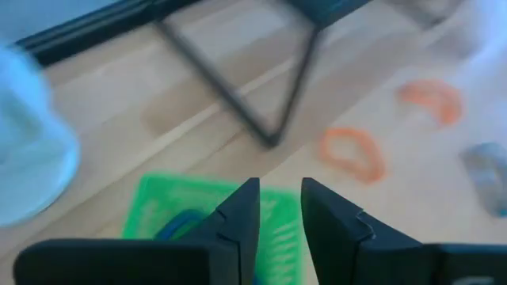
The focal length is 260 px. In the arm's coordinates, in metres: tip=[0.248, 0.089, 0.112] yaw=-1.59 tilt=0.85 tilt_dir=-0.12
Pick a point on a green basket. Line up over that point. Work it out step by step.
Green basket: at (171, 194)
Spot straight below the gripper: (251, 236)
Offset right in the picture ~ -0.062 m
Offset up in the picture ~ 0.023 m
Picture right, in the arm's axes = (cos(yaw), sin(yaw)) = (cos(-1.59), sin(-1.59)) = (-0.019, -1.000)
Picture up, in the arm's axes = (-sin(yaw), cos(yaw)) = (1.000, -0.019)
Move = offset right * picture right + offset up * picture up = -0.062 * (-0.019, -1.000) + 0.023 * (1.000, -0.019) = (0.024, 0.062) m
New position = tip + move = (0.248, 0.089) + (0.024, 0.062) = (0.272, 0.151) m
Distance to move = sqrt(0.024**2 + 0.062**2) = 0.066 m
Already lined up (within 0.02 m)? 0.066 >= 0.02, so no
